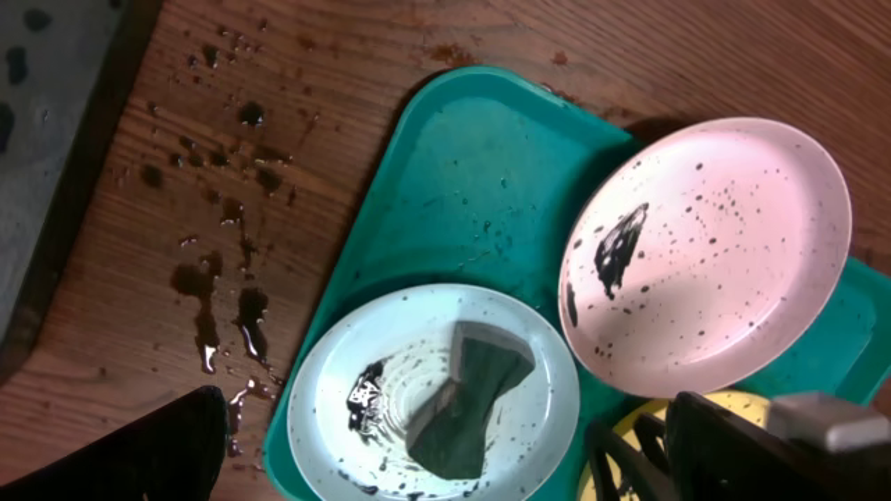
**Question:** how far from the white plate at (710, 265) are the gripper tips right now
**Answer:** 26.9 cm.

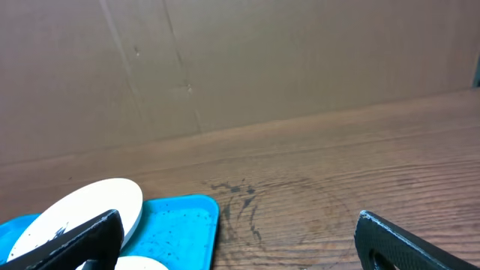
**Question:** how far from the white plate at (83, 210) are the gripper tips right now
**Answer:** 41.8 cm.

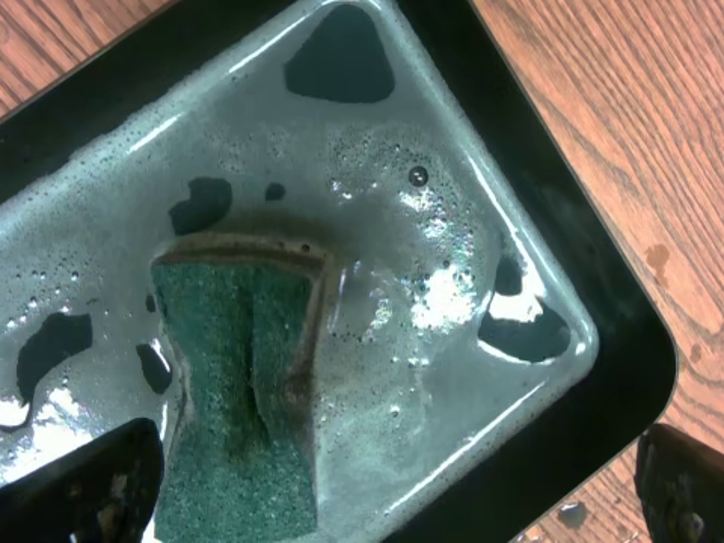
**Question:** how far from the green sponge at (242, 383) are the gripper tips right now
**Answer:** 6.7 cm.

